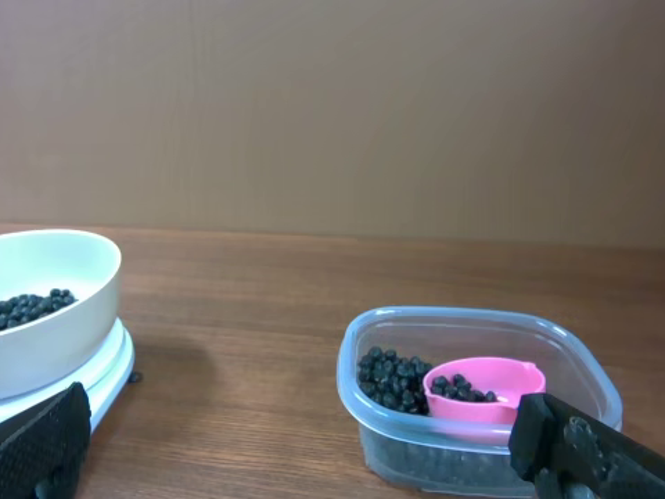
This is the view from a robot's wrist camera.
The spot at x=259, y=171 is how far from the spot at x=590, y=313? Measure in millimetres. 424 millimeters
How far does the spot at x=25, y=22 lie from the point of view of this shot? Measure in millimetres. 543 millimeters
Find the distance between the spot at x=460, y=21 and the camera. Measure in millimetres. 514 millimeters
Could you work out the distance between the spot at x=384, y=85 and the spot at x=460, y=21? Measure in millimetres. 107 millimeters
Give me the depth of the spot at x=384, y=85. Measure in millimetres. 549 millimeters
